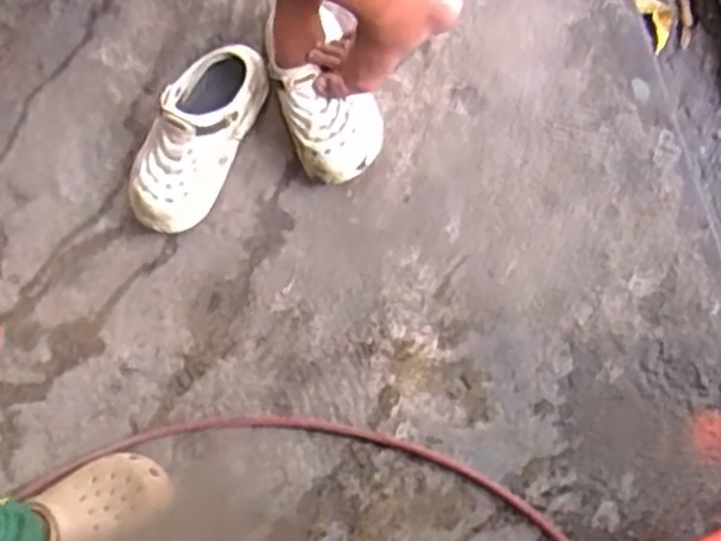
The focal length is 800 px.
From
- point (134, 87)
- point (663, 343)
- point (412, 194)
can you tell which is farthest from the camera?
point (134, 87)

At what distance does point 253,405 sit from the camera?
1167 millimetres

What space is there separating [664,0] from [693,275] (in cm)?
47.0

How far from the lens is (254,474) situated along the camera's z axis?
116.1 cm

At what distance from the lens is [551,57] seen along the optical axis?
119.0cm

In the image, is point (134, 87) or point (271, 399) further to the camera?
point (134, 87)

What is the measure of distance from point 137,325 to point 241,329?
0.521 feet

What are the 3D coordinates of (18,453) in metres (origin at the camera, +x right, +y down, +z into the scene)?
(-0.487, 0.263, 1.196)

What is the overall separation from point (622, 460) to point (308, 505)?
436mm

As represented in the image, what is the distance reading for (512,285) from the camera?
3.697 ft

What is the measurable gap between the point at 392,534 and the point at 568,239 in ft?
1.572

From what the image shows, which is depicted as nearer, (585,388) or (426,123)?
(585,388)

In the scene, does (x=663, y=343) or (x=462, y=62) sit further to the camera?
(x=462, y=62)

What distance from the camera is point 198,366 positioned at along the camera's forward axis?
1.195 m

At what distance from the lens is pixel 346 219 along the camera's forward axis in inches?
47.46

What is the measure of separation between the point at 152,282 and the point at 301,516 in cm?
40.9

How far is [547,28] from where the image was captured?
3.975ft

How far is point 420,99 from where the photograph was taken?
1.226 m

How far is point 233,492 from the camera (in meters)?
1.167

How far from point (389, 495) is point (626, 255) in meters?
0.472

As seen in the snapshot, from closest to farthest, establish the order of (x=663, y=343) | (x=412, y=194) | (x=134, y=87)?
(x=663, y=343) → (x=412, y=194) → (x=134, y=87)

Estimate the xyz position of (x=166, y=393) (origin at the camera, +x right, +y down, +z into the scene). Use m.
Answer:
(-0.280, 0.180, 1.195)

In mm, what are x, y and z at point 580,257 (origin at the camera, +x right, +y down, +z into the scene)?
(315, -19, 1120)
